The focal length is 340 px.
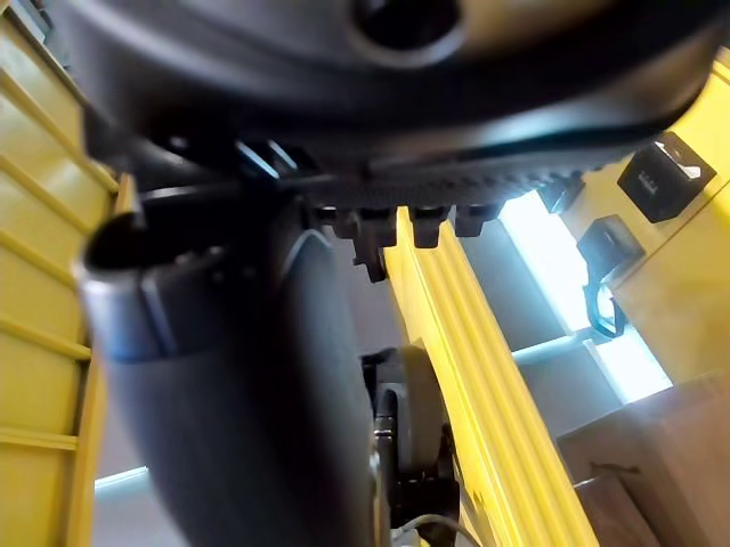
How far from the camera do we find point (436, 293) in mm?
288

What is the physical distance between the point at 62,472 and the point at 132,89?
0.94 metres

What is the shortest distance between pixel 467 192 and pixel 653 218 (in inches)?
27.34

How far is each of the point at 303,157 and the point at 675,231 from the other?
2.497 ft

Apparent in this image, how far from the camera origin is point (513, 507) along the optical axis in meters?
0.22

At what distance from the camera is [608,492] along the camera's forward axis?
0.40 m

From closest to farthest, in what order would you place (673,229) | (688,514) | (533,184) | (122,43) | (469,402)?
(122,43)
(533,184)
(469,402)
(688,514)
(673,229)

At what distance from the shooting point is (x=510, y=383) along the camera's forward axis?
256mm

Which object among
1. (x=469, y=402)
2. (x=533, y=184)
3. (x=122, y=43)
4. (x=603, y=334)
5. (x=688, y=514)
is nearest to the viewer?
(x=122, y=43)

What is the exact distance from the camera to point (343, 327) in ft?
0.23

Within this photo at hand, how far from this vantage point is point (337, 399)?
6.4cm

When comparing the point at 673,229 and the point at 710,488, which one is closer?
the point at 710,488

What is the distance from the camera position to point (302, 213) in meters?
0.07

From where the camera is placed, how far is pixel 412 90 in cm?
5.0

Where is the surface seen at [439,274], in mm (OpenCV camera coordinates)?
(58, -5, 296)

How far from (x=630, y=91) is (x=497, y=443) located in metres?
0.24

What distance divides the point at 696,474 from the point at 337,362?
1.725 feet

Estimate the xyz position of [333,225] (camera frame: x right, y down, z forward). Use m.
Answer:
(-0.013, -0.018, 0.114)

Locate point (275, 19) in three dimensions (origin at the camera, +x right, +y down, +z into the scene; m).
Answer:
(-0.013, -0.034, 0.044)

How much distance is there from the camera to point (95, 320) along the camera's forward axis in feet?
0.14

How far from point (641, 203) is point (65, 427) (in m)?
1.19

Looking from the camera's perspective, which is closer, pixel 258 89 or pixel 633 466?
pixel 258 89

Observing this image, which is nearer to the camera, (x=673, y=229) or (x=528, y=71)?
(x=528, y=71)
